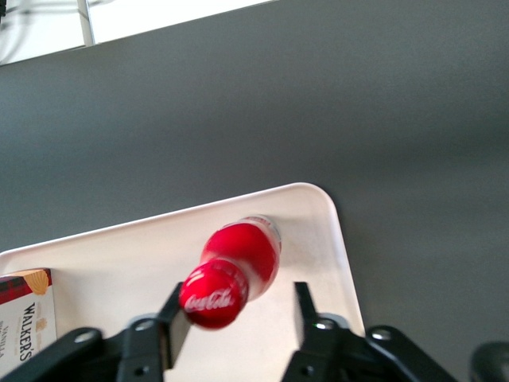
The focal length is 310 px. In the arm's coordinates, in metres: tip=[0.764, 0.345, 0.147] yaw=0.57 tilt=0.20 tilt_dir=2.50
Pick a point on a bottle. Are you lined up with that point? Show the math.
Bottle: at (238, 267)
Going straight down, the gripper lands at: (239, 296)
Gap right in the image ≈ 0.002 m
Gap up in the image ≈ 0.018 m
Image right, in the arm's axes = (cos(yaw), sin(yaw)) = (cos(0.57), sin(0.57)) = (0.842, 0.540)
Image up, in the arm's axes = (-sin(yaw), cos(yaw)) = (-0.540, 0.842)
Move = gap right · image right + gap up · image up = 0.002 · (0.842, 0.540) + 0.018 · (-0.540, 0.842) = (-0.008, 0.016) m
New position = tip + move = (0.764, 0.345) + (-0.008, 0.016) = (0.756, 0.361) m
Length of the move = √((-0.008)² + 0.016²) = 0.018 m
Lined up (within 0.02 m)? 0.018 < 0.02, so yes
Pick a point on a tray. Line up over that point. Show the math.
Tray: at (120, 263)
Going straight down, the gripper lands at: (239, 296)
Gap right in the image ≈ -0.146 m
Gap up in the image ≈ -0.010 m, ignoring height (the point only appears above the landing spot because of the viewpoint)
Image right, in the arm's axes = (cos(yaw), sin(yaw)) = (cos(0.57), sin(0.57)) = (0.842, 0.540)
Image up, in the arm's axes = (-sin(yaw), cos(yaw)) = (-0.540, 0.842)
Move = gap right · image right + gap up · image up = -0.146 · (0.842, 0.540) + (-0.010) · (-0.540, 0.842) = (-0.118, -0.087) m
New position = tip + move = (0.764, 0.345) + (-0.118, -0.087) = (0.646, 0.258) m
Length of the move = √((-0.118)² + (-0.087)²) = 0.147 m
Lined up to begin with (within 0.02 m)? 0.147 ≥ 0.02, so no
